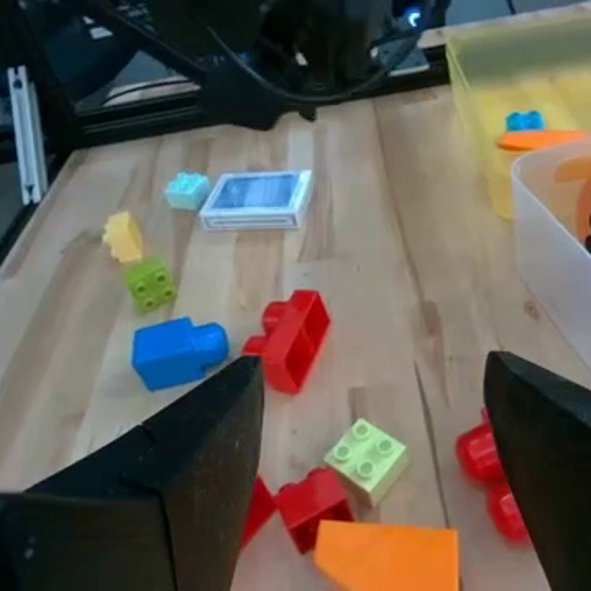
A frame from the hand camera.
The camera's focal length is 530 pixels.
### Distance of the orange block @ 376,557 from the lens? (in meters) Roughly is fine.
About 0.23 m.

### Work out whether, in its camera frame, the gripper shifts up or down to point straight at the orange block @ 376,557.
Down.

